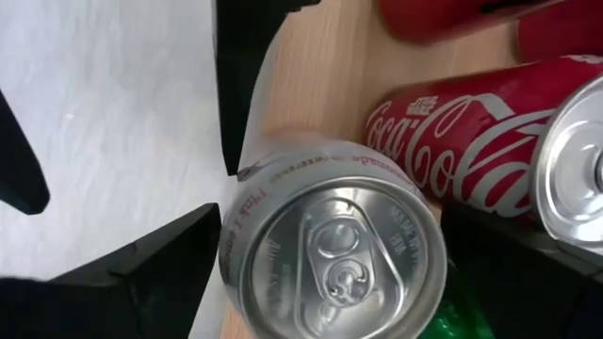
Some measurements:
(1) What lateral and vertical jog brings the TCP onto the line toward the red cola cans at column 471, row 133?
Solution: 4.5 centimeters to the right / 3.2 centimeters up.
(2) Measure the gap from the fingertips to the pale pink-lemonade can at column 330, row 247.
Solution: 2.5 centimeters.
